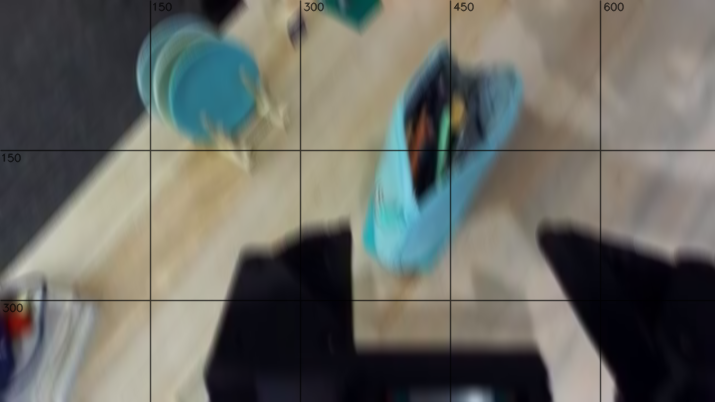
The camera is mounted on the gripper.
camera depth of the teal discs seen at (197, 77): 0.419 metres
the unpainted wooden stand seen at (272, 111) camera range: 0.486 metres
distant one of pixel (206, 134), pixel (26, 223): Pixel (26, 223)
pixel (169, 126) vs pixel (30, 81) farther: Pixel (30, 81)
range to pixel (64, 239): 0.493 metres
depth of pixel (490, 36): 0.503 metres
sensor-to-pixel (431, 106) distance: 0.444 metres
